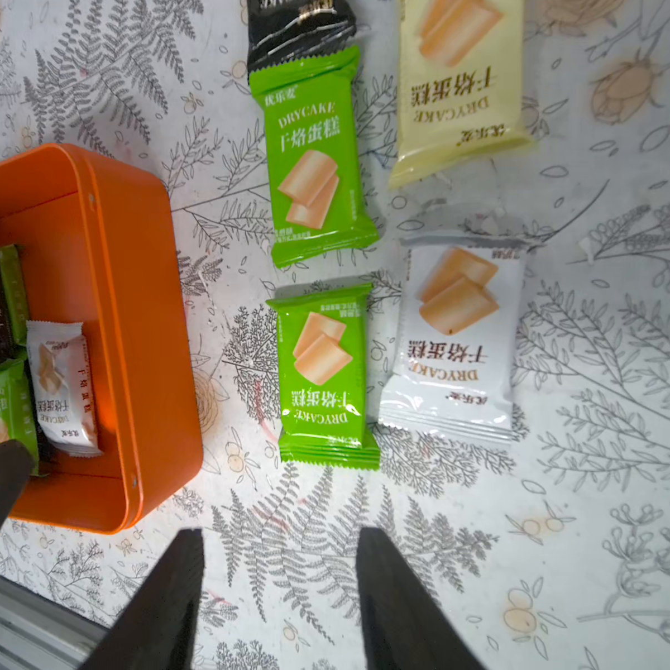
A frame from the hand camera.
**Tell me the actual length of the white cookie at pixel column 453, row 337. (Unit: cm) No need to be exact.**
About 8 cm.

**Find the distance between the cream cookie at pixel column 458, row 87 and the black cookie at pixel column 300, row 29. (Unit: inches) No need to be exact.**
About 3 in.

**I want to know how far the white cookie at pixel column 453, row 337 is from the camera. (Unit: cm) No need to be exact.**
About 15 cm.

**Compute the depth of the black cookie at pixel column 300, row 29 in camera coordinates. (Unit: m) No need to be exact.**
About 0.17 m.

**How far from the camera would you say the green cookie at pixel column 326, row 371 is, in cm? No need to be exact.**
About 18 cm.

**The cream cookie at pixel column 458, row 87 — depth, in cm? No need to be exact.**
About 14 cm.

